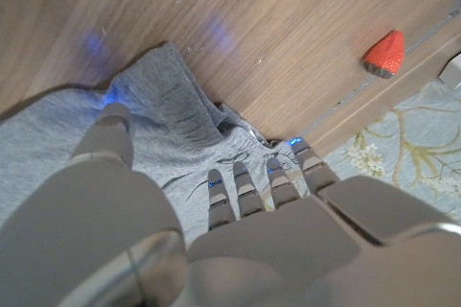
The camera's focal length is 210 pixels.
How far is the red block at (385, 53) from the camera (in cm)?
25.5
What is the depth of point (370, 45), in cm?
27.1
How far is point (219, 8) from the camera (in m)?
0.147
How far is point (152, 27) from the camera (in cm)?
13.7
